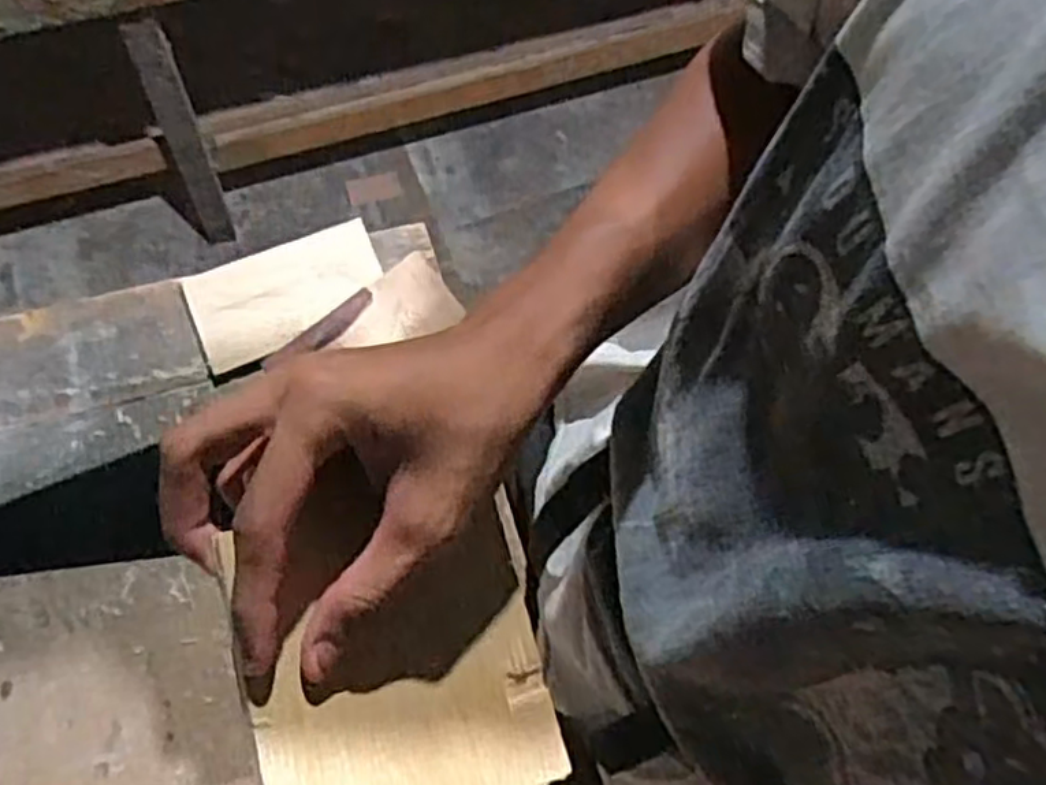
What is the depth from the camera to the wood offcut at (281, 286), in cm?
72.1
